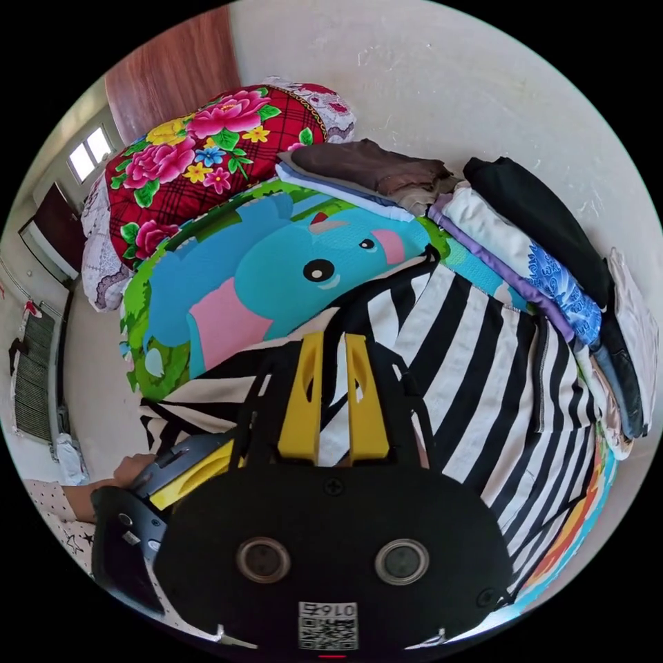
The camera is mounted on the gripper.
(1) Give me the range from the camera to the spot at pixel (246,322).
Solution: 10.8 in or so.
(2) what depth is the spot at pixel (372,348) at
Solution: Its depth is about 4.0 in.
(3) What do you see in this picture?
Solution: A gripper with yellow fingers is over a black-and-white striped garment on a colourful cartoon mat, with folded clothes and a red floral bundle nearby.
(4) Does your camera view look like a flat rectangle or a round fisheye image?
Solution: A round fisheye image
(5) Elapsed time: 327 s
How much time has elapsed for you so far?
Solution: 327 seconds
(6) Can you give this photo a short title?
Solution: Folding Clothes on a Cartoon Mat
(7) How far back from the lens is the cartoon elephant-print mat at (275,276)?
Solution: 12.1 in or so.
